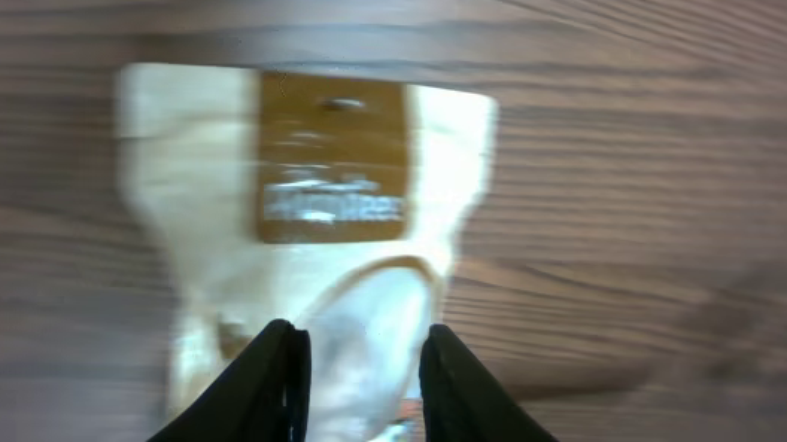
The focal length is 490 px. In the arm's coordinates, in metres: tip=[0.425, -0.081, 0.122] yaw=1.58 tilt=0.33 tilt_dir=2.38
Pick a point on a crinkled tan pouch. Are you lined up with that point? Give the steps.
Crinkled tan pouch: pixel (304, 179)
Where the gripper would land: (300, 211)
Gap right in the picture ≈ 0.002 m
Gap up in the picture ≈ 0.011 m
Picture right, in the arm's axes = (cos(yaw), sin(yaw)) = (cos(1.58), sin(1.58)) = (-0.009, 1.000)
Picture up, in the arm's axes = (-sin(yaw), cos(yaw)) = (-1.000, -0.009)
Move = gap right × picture right + gap up × picture up = 0.002 × (-0.009, 1.000) + 0.011 × (-1.000, -0.009) = (-0.011, 0.002) m
New position = tip + move = (0.425, -0.081) + (-0.011, 0.002) = (0.414, -0.079) m
Distance to move = √((-0.011)² + 0.002²) = 0.011 m
Lined up (within 0.02 m)? 0.011 < 0.02, so yes
